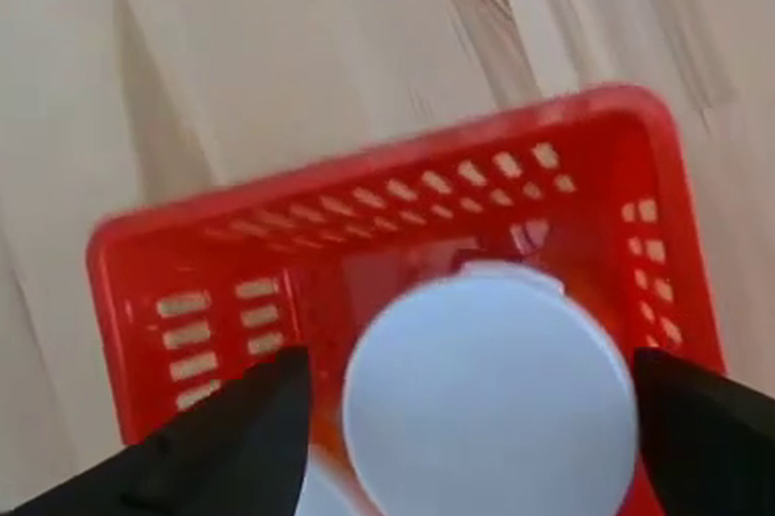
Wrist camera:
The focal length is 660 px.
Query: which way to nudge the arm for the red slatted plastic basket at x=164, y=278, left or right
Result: left
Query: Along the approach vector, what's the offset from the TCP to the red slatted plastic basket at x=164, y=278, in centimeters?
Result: 4.6
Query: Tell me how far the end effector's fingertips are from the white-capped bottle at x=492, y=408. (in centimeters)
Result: 1.6
